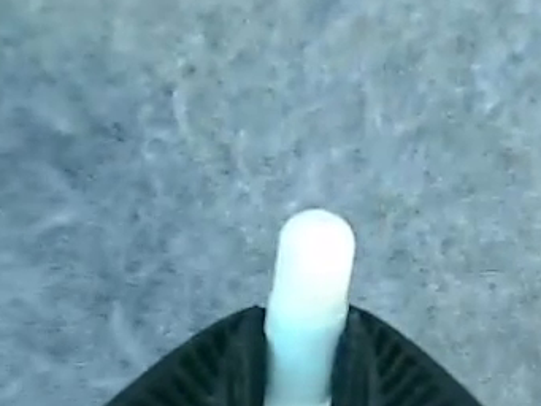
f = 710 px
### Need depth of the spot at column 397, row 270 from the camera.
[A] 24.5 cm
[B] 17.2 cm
B

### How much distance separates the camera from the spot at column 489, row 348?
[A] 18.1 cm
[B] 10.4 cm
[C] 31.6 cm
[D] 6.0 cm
A

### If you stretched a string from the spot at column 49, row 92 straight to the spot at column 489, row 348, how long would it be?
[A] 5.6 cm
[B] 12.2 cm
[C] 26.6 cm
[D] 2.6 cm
B

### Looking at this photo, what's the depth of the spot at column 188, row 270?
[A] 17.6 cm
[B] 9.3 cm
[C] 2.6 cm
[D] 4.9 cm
A

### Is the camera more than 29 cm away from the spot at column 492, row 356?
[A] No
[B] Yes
A

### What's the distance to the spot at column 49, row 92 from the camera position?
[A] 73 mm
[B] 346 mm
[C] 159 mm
C

